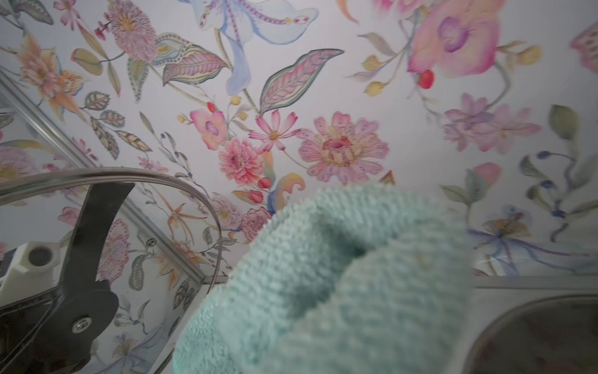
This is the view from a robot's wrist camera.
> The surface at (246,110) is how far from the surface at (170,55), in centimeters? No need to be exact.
approximately 16 cm
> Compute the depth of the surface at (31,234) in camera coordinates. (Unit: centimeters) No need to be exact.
approximately 54 cm
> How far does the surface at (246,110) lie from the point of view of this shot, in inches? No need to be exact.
approximately 15 in
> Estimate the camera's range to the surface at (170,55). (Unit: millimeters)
approximately 368 mm
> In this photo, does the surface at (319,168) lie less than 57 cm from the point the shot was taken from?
yep
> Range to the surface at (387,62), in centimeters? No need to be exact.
approximately 29 cm
